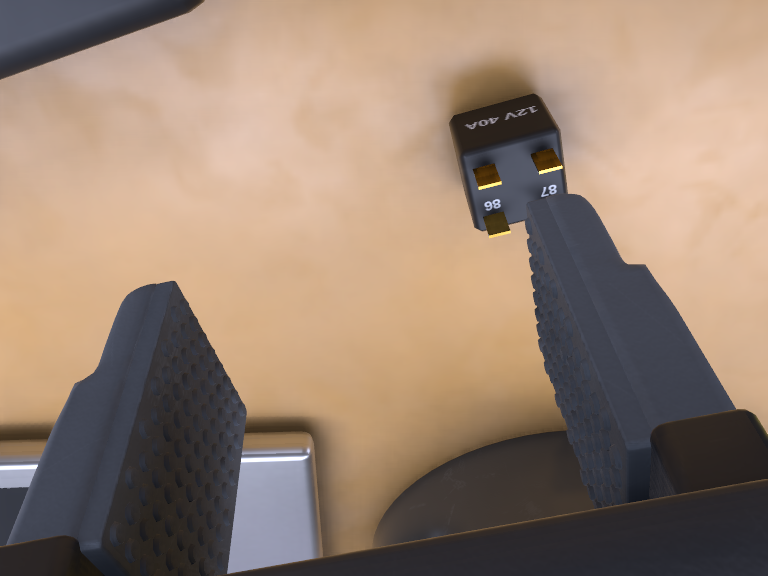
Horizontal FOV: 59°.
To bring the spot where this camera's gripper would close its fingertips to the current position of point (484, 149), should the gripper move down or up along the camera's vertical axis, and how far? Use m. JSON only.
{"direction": "up", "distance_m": 0.043}

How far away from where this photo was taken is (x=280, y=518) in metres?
0.299

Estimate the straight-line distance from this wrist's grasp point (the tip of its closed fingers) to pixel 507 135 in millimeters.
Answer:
79

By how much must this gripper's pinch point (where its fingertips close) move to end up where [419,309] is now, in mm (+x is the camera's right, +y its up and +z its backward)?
(16, -2, -119)

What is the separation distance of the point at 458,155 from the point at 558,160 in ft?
0.088

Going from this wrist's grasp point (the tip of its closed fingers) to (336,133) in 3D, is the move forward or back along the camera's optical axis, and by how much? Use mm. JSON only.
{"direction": "forward", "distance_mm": 75}

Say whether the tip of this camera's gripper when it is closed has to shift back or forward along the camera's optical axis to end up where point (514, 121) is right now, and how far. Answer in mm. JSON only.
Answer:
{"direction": "forward", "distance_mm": 58}

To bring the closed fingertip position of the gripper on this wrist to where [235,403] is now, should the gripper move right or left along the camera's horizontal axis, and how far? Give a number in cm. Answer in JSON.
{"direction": "left", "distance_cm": 2.8}

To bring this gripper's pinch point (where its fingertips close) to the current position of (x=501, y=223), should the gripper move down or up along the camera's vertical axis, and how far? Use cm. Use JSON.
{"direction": "up", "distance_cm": 2.4}

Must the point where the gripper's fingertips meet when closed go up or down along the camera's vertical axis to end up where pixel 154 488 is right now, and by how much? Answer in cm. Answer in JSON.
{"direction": "down", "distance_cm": 2.4}

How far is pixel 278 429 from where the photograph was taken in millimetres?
287

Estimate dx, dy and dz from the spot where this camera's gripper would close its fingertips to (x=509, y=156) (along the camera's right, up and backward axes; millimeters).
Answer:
(37, 41, -53)

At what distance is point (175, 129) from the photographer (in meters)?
0.203

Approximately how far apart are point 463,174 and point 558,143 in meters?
0.027

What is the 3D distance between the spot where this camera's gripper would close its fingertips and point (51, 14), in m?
0.093

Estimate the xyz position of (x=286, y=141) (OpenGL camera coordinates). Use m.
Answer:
(-0.030, 0.045, -0.207)

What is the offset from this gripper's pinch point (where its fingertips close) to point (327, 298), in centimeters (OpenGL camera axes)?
(-1.8, 0.2, -11.4)

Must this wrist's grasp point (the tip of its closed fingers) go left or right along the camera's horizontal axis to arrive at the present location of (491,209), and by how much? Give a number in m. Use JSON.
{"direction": "right", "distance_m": 0.033}

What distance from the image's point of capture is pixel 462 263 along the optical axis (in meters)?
0.238

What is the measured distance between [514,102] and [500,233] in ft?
0.133
